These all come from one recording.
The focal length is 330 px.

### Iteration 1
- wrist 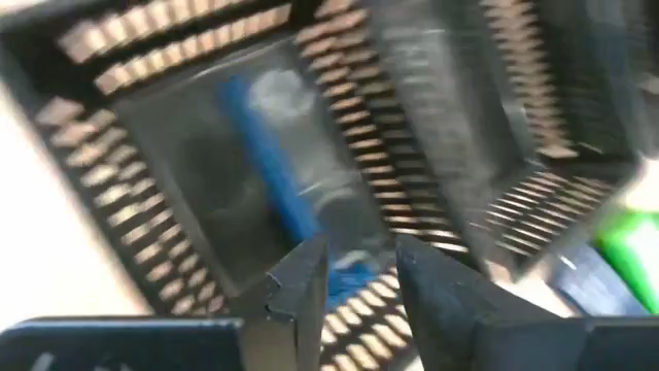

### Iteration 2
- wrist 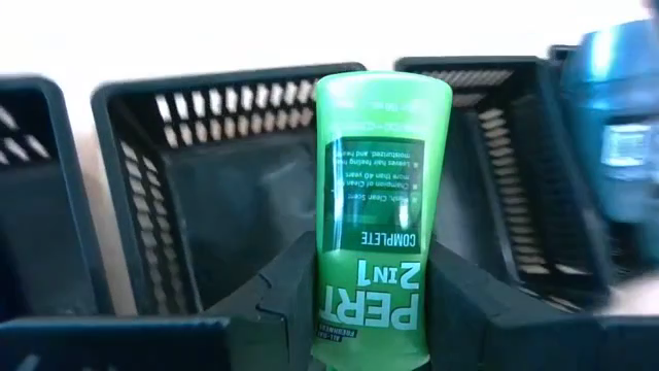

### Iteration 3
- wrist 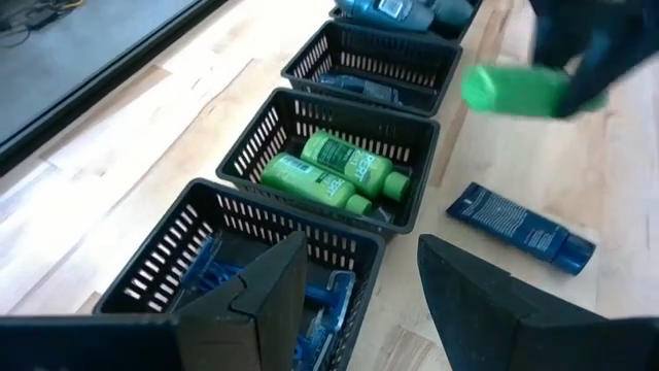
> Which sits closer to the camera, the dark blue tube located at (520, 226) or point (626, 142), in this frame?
The dark blue tube located at (520, 226).
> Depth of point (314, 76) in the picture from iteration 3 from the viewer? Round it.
About 38 centimeters.
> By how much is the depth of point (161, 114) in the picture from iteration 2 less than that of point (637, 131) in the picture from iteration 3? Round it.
21 centimeters.
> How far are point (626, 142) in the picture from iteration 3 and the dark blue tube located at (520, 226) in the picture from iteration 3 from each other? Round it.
About 18 centimeters.
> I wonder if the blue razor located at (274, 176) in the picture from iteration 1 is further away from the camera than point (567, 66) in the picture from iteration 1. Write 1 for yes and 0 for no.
0
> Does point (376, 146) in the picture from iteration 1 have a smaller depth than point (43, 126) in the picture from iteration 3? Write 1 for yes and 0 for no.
1
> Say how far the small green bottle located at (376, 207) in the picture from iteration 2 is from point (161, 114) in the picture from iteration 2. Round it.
About 11 centimeters.
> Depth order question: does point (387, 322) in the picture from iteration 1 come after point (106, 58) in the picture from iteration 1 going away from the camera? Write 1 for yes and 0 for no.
1
